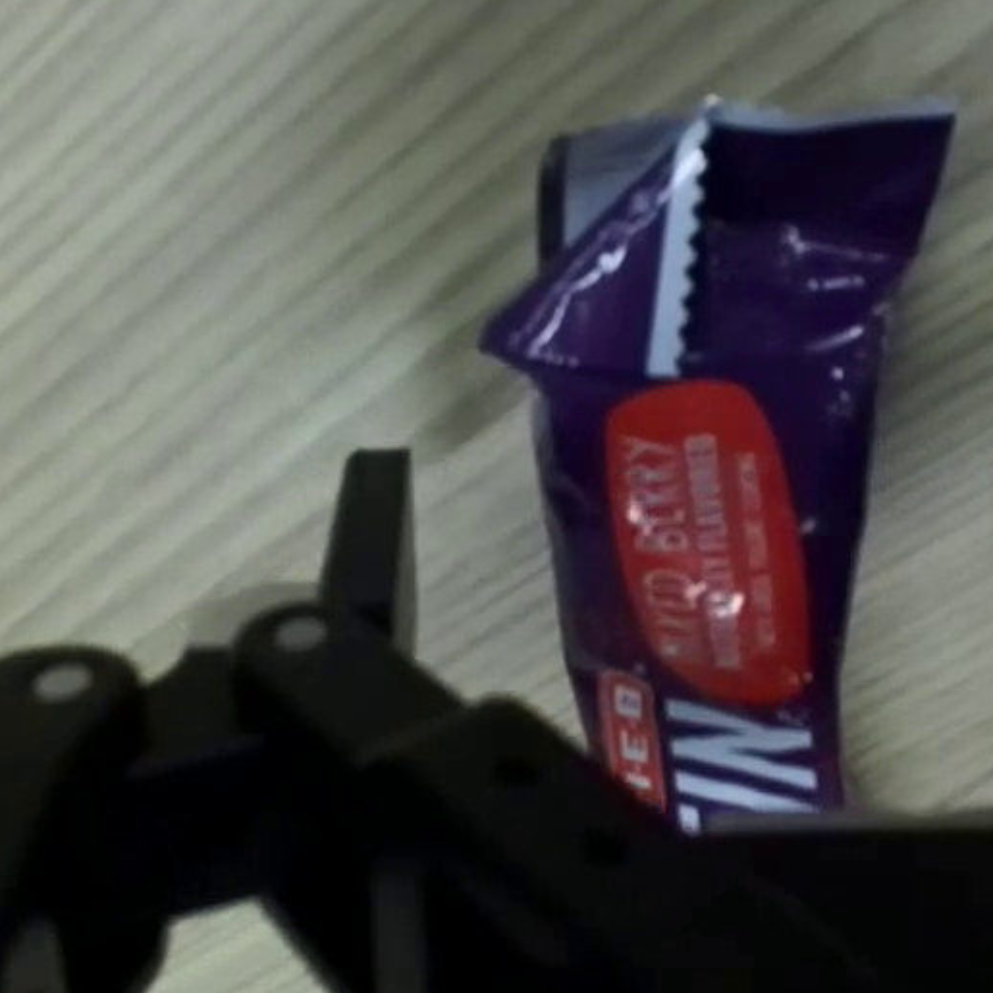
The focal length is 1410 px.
Would you mind estimating how wide the red label at pixel <695, 469> is? Roughly is fine.

19 mm

